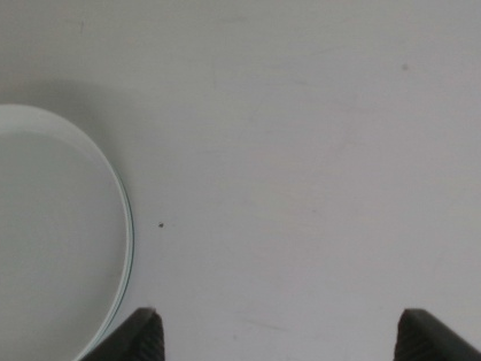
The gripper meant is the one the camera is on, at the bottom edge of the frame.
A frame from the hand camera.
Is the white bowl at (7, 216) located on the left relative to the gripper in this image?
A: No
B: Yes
B
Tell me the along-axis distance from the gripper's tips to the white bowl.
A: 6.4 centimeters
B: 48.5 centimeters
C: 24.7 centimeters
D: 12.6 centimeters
C
